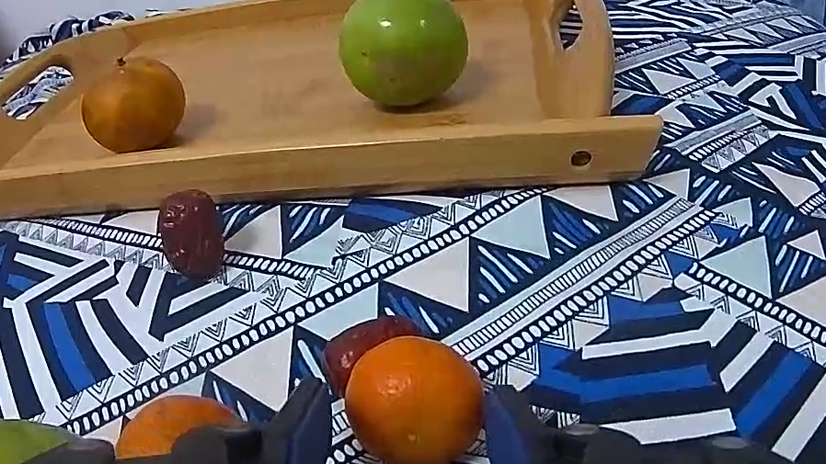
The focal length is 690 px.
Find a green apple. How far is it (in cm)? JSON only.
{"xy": [402, 40], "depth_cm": 29.3}
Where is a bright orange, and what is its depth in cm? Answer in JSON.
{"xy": [412, 397], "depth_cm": 14.1}
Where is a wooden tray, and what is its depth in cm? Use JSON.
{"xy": [274, 115], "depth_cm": 34.2}
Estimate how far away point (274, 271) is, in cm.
24.9
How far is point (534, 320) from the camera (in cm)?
21.4
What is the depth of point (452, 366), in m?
0.146
